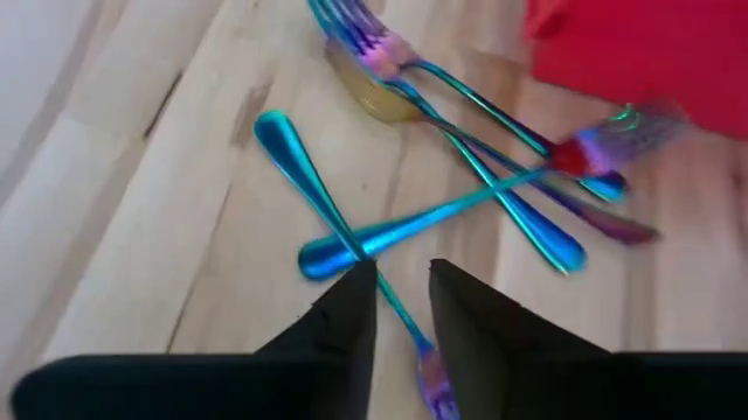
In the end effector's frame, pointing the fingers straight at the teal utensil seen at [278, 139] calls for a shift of 57mm left and 24mm up.
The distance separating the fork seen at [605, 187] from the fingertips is 150mm.
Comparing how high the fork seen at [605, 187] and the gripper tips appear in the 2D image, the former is higher.
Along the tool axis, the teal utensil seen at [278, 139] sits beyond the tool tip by 90mm.
